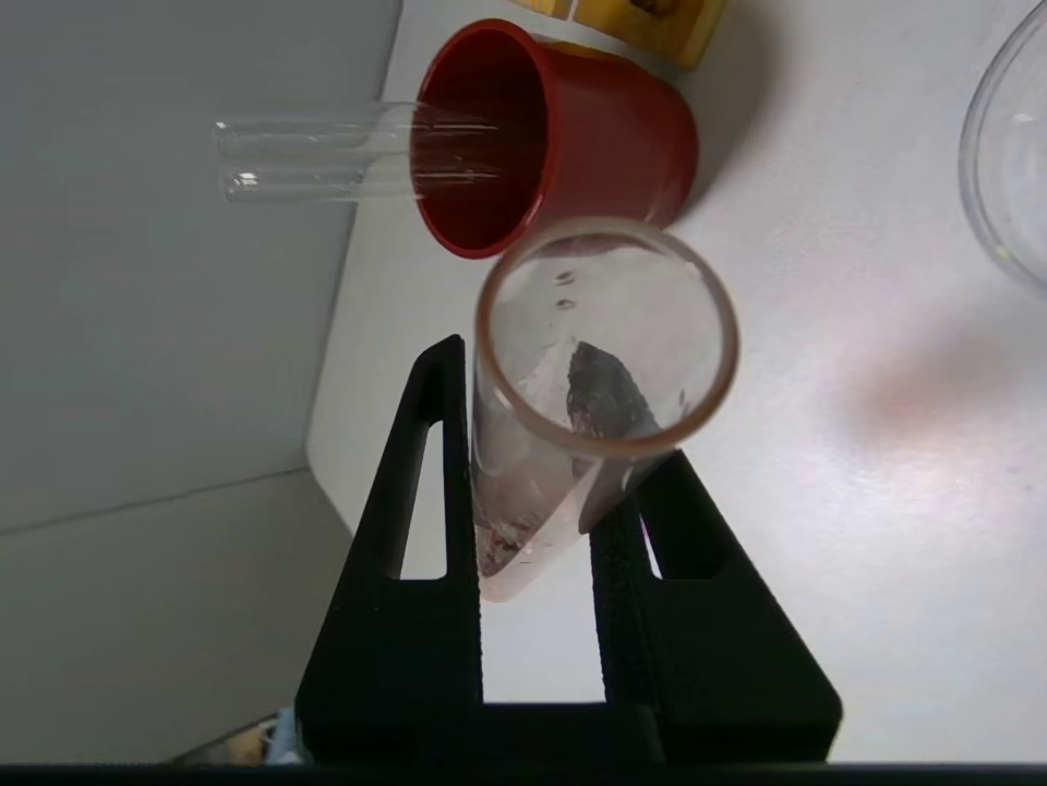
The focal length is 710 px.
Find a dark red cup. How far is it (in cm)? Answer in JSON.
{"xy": [591, 149], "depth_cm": 23.4}
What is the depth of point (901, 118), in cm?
22.4
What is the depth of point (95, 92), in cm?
35.8
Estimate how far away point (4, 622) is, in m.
0.546
